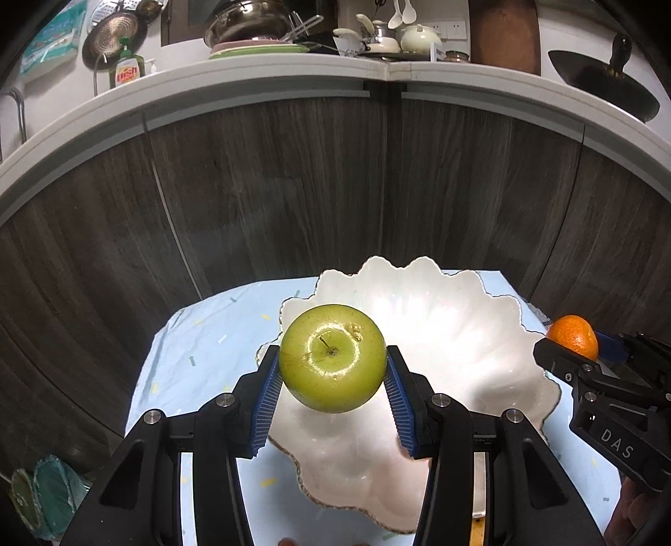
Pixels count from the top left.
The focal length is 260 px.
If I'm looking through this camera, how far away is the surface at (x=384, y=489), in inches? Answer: about 6.3 in
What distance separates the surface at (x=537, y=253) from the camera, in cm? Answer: about 33.2 cm
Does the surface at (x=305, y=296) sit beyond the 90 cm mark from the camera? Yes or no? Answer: no
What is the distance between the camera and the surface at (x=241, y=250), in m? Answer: about 0.423 m
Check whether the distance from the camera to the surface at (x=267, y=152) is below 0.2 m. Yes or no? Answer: no
